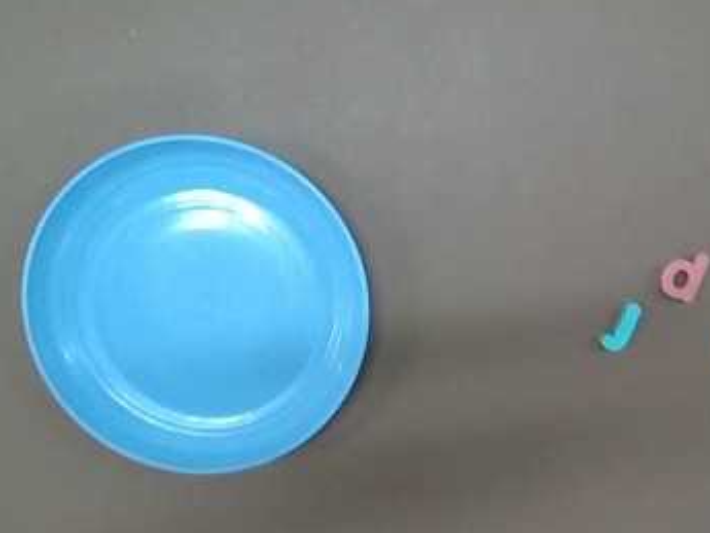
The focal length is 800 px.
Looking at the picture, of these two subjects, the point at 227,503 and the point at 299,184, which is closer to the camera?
the point at 299,184

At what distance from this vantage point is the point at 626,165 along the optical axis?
48.0 cm

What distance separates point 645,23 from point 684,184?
9.8cm

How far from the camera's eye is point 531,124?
18.89 inches

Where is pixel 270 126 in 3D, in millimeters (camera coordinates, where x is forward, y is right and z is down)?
(486, -48, -81)

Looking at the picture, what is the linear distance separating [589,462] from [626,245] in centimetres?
14.1

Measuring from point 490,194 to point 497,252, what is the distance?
35mm

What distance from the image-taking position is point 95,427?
1.590 feet

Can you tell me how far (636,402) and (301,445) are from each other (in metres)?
0.216

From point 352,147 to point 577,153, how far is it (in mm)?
135

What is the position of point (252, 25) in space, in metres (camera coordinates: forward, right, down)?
(0.482, -0.057, -0.136)

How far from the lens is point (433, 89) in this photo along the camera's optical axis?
481mm

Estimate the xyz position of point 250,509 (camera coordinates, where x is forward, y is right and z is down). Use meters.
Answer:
(0.507, -0.067, 0.155)

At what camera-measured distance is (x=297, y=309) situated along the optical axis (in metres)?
0.489

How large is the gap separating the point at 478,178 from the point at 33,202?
0.262 metres

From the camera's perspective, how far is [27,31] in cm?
48.7

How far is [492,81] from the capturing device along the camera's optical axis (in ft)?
1.571

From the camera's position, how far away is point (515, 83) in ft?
1.569

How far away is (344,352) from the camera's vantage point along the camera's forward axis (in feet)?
1.568
